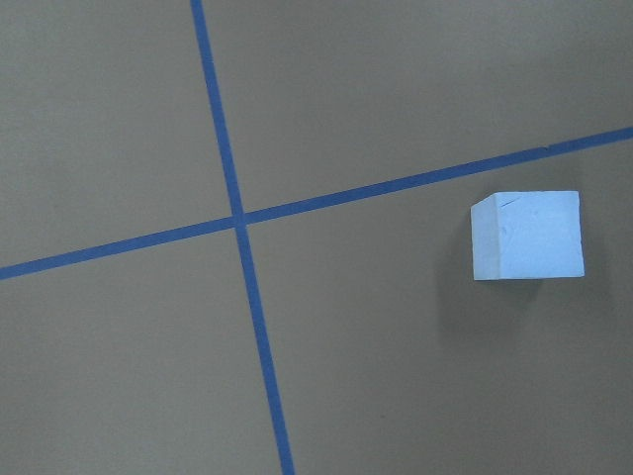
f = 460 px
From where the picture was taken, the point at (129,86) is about 40.1 centimetres away.
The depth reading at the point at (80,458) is 37.8 centimetres.
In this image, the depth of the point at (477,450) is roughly 37.2 centimetres.
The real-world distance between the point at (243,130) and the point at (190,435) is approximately 26.0 centimetres.
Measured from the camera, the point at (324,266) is 38.6 centimetres away.
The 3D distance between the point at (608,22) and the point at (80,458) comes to 58.3 centimetres.
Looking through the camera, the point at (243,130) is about 39.6 centimetres away.
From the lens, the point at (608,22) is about 39.7 centimetres away.
